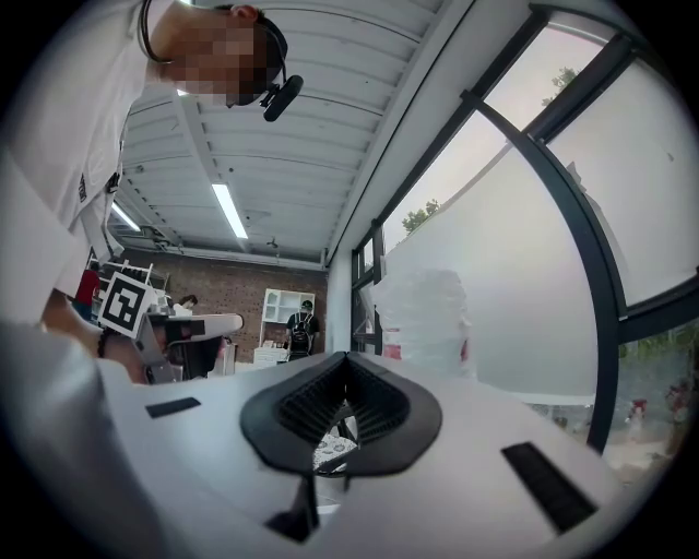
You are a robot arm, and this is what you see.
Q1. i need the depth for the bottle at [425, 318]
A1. 354 mm

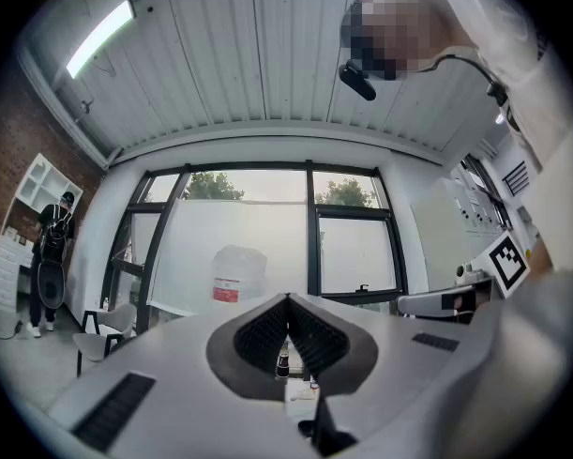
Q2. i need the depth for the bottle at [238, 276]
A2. 578 mm

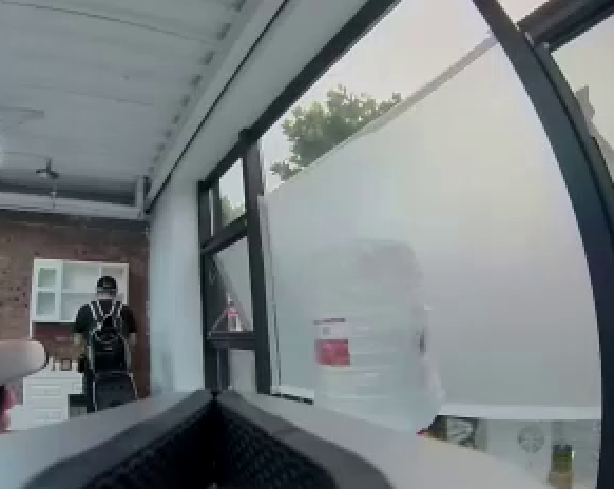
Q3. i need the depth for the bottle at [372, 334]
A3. 619 mm

